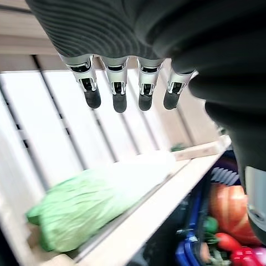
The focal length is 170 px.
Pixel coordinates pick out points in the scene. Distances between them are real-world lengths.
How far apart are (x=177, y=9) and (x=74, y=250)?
0.26m

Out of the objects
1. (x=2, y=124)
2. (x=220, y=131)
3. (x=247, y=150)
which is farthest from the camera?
(x=220, y=131)

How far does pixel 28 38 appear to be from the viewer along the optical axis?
32.4 centimetres

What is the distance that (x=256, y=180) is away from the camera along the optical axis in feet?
0.22

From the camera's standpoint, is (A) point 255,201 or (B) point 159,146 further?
(B) point 159,146

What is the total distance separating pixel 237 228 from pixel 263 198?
526mm

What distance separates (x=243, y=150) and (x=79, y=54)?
3.35 inches

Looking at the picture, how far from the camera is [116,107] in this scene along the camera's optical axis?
17.0 centimetres

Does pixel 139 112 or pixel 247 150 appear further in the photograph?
pixel 139 112

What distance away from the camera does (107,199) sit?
25.8 centimetres

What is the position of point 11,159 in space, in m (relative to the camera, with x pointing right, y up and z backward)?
(-0.187, -0.041, -0.271)

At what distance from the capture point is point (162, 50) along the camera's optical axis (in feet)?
0.21

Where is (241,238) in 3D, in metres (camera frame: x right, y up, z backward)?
(0.301, -0.292, -0.467)

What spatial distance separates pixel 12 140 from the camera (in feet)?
0.92

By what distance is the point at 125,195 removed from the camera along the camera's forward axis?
28.2 centimetres

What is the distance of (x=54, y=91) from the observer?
0.35m

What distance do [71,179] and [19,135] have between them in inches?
4.50
